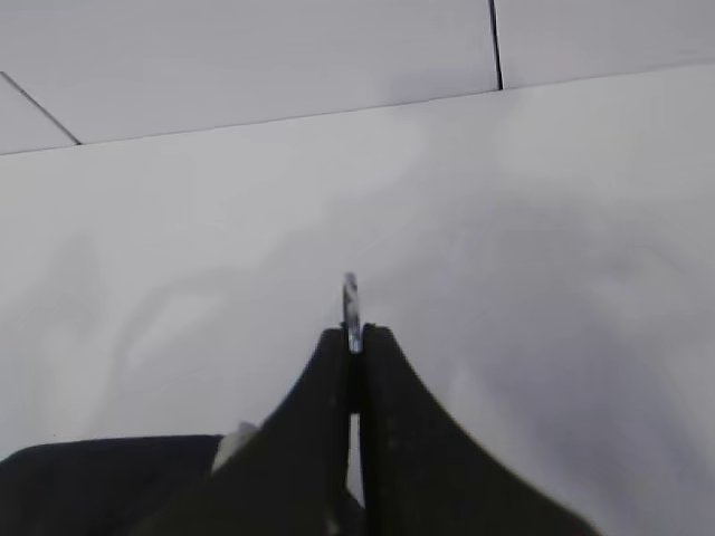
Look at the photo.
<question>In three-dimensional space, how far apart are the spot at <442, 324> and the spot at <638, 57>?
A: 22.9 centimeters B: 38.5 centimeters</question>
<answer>A</answer>
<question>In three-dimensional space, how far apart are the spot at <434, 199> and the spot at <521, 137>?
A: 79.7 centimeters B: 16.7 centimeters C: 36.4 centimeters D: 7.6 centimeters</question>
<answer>D</answer>
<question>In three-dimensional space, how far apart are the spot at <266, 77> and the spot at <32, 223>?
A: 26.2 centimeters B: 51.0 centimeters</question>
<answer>A</answer>
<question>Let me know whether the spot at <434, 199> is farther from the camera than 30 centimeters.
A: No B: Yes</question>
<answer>B</answer>
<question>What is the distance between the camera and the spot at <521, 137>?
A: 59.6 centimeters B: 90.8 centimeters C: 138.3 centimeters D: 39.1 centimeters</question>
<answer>D</answer>
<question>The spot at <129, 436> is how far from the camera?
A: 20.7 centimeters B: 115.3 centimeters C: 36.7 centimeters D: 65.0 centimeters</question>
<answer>C</answer>
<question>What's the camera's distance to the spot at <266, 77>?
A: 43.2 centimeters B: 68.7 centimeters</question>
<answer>A</answer>
